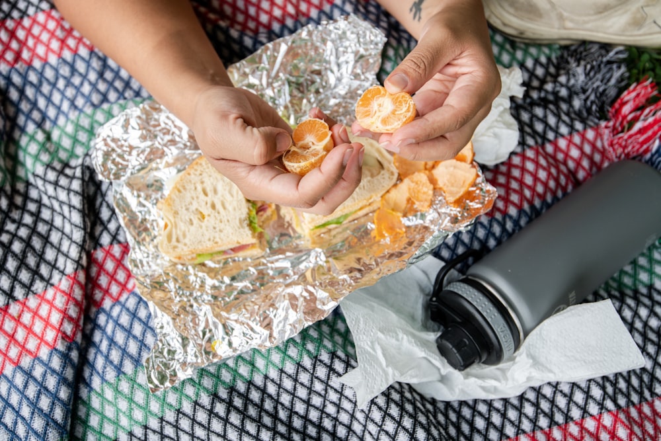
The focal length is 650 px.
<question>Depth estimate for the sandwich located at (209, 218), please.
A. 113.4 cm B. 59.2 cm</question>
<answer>B</answer>
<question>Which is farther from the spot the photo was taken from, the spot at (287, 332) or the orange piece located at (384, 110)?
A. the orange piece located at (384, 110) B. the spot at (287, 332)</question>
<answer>B</answer>
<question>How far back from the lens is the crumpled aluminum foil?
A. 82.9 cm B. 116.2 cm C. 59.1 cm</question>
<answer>C</answer>
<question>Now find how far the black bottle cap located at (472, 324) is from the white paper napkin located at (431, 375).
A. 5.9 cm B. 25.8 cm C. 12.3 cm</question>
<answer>A</answer>
